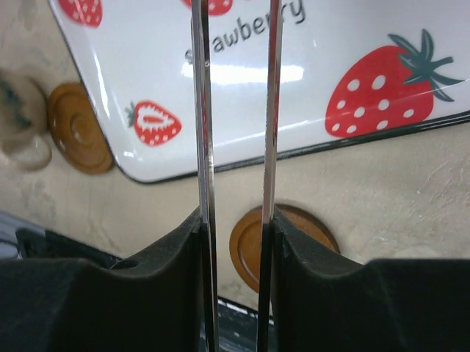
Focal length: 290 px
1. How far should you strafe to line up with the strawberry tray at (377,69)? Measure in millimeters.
Close to 97 mm right.
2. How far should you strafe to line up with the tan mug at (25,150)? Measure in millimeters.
Close to 242 mm left.
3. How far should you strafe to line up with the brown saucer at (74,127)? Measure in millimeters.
Close to 197 mm left.
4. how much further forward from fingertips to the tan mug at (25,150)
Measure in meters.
Approximately 0.147 m.
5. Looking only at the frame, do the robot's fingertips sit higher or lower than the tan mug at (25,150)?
The robot's fingertips are lower in the frame.
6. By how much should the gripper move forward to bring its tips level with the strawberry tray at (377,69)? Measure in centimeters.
Still 10.2 cm.
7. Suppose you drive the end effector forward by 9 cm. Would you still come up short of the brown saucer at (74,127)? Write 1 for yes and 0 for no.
1
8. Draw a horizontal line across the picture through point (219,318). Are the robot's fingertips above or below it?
The robot's fingertips appear above point (219,318) in the picture.
